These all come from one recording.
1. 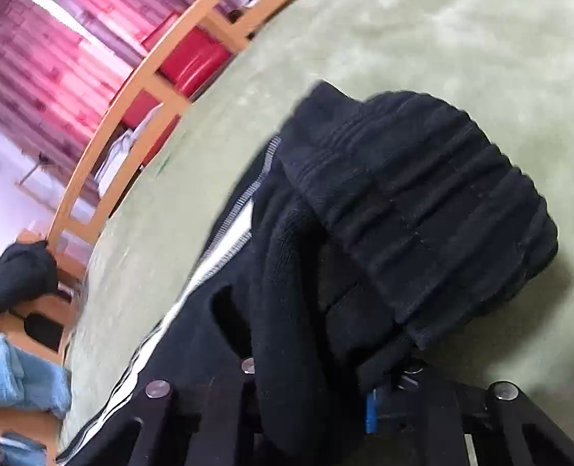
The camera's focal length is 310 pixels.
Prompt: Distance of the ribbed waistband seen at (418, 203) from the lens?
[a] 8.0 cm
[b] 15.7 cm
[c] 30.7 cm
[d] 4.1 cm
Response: [a]

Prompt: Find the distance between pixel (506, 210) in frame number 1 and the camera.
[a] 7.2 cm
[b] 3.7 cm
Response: [a]

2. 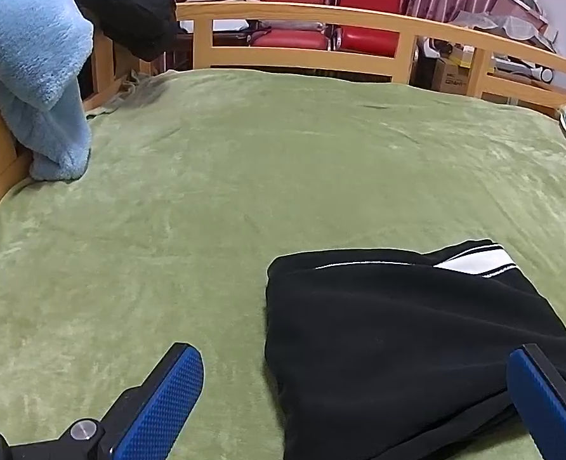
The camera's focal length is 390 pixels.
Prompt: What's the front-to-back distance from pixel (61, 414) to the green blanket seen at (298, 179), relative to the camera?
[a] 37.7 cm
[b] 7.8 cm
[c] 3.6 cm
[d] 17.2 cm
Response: [a]

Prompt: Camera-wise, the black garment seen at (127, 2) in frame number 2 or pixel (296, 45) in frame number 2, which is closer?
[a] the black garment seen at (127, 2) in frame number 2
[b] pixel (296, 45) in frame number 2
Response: [a]

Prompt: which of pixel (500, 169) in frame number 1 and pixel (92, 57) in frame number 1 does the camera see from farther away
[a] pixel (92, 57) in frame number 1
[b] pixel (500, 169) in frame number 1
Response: [a]

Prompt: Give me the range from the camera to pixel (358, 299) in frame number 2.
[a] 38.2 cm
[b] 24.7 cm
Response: [a]

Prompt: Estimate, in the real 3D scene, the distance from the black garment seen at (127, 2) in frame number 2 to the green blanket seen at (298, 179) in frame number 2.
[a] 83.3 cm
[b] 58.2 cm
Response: [b]

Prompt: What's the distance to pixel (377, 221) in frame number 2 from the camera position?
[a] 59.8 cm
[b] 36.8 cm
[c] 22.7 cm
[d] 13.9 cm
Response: [a]

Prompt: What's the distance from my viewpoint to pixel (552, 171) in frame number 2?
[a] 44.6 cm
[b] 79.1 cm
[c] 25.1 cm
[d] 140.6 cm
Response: [b]

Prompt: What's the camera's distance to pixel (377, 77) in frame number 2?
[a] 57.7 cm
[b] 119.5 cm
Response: [b]

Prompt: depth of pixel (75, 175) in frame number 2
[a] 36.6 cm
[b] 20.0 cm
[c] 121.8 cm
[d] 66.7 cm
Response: [d]

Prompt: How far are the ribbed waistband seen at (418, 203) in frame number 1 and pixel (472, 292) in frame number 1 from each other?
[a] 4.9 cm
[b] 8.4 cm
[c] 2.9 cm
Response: [c]

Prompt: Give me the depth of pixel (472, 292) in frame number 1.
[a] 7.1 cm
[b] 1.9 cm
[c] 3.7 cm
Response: [a]

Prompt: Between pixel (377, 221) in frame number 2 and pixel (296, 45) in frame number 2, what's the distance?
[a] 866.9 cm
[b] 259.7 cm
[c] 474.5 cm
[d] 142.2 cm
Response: [d]

